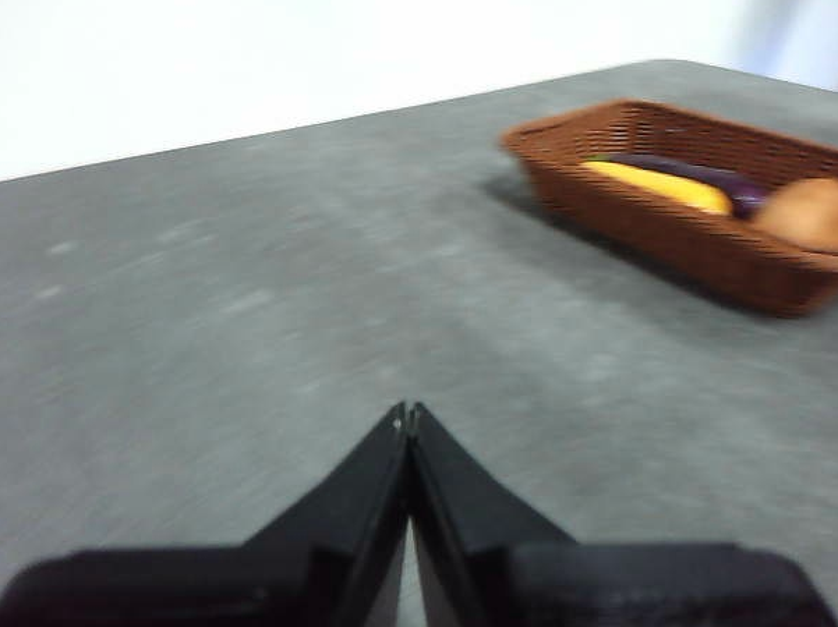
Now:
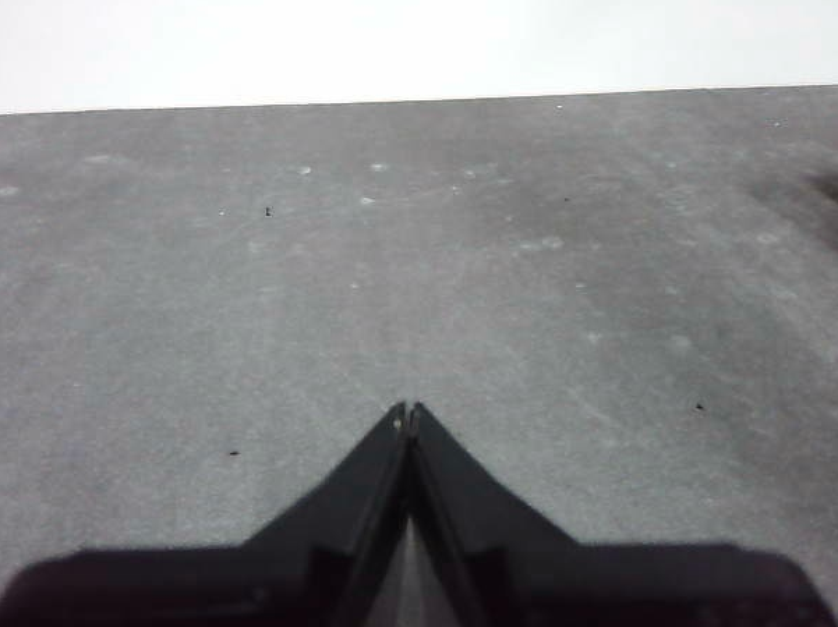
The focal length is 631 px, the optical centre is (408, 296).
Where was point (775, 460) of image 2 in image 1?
hidden
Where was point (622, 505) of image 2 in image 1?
hidden
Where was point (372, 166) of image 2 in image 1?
[55, 249]
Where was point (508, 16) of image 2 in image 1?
[179, 65]
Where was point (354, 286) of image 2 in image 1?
[41, 401]
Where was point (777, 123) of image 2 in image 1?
[450, 136]
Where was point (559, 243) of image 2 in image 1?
[268, 295]
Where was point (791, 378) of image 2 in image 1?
[479, 381]
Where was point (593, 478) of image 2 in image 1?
hidden
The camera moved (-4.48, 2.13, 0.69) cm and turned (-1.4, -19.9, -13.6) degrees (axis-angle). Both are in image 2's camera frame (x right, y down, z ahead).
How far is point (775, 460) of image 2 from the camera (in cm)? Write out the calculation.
In image 1: hidden, so can't triangulate
Depth by eye ≈ 27.7 cm
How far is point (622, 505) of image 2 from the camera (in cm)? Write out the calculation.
In image 1: hidden, so can't triangulate
Depth by eye ≈ 25.6 cm
